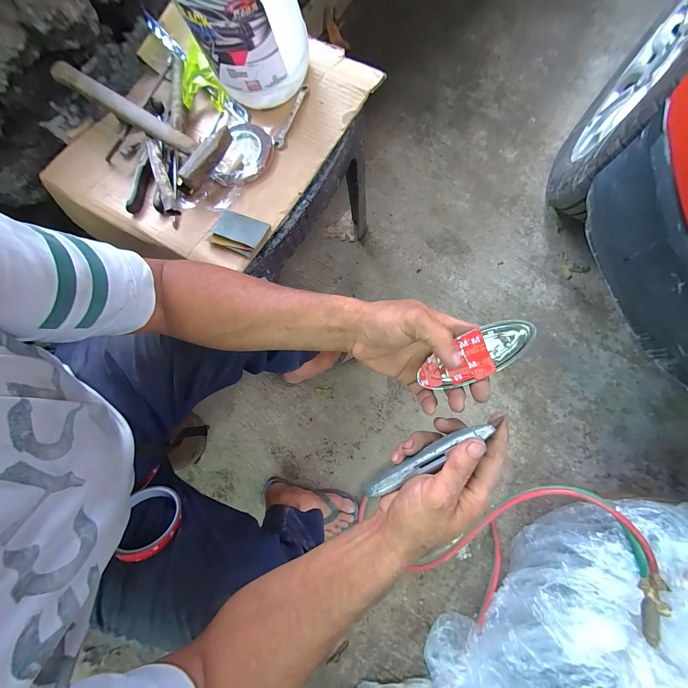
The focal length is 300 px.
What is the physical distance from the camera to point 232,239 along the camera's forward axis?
406mm

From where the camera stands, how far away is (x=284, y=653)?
25.0 centimetres

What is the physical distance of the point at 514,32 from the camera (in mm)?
1028

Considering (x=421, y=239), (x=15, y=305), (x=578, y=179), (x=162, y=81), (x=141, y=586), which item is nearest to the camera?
(x=15, y=305)

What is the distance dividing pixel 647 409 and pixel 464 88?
117.5cm

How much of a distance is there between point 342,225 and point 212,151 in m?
0.55

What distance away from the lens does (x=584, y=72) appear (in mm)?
1010

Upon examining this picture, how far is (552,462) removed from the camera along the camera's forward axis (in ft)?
2.62

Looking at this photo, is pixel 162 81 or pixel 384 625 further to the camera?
pixel 384 625

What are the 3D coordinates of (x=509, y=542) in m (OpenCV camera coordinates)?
(0.424, 0.509, 0.757)

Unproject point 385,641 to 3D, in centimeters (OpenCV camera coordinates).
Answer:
(10.3, 73.3, 72.8)

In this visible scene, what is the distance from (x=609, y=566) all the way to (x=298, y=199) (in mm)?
888

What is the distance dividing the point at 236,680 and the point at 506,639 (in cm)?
68.7

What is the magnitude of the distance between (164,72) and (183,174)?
262 millimetres

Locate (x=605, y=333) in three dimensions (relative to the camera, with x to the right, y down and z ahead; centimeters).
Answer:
(76.5, -3.0, 86.4)

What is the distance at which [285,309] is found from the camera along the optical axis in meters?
0.30

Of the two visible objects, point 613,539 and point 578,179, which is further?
point 578,179

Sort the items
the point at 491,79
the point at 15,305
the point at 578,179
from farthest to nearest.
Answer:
the point at 491,79 → the point at 578,179 → the point at 15,305

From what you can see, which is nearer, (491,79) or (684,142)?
(684,142)

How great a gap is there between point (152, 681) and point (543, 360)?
3.194 feet

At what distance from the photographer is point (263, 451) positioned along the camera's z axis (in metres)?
0.81

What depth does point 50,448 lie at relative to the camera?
0.769 ft

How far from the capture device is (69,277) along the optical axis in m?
0.22
